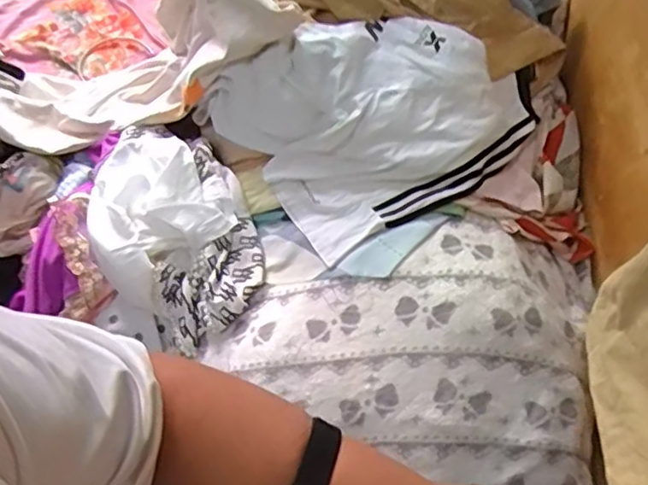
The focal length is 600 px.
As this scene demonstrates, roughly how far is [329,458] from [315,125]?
515mm

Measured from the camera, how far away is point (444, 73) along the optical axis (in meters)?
0.81

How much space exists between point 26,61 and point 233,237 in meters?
0.58

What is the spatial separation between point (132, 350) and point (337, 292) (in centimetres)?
39.3

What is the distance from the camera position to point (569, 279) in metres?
0.86

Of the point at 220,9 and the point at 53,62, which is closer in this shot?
the point at 220,9

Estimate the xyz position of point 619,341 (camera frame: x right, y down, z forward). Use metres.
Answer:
(0.258, 0.087, 0.527)

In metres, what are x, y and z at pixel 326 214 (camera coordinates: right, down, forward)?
(0.004, -0.037, 0.810)

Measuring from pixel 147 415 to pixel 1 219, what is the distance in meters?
0.72

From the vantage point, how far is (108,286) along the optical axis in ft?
2.79

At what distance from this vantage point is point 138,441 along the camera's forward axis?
0.33m

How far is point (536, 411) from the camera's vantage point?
68.5 centimetres

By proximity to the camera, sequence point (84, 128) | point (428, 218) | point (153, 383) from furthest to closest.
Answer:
point (84, 128) → point (428, 218) → point (153, 383)

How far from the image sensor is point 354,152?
0.80 metres

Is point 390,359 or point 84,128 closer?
point 390,359

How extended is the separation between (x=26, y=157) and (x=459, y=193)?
64.6 cm

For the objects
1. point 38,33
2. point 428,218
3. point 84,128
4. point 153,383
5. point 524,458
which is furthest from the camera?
point 38,33

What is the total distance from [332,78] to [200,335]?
384 millimetres

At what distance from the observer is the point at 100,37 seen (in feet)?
3.77

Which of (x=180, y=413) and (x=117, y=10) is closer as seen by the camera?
(x=180, y=413)

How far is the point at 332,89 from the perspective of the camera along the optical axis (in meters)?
0.80

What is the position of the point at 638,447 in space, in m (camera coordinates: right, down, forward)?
(0.252, 0.165, 0.485)

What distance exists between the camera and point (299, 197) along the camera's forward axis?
831mm
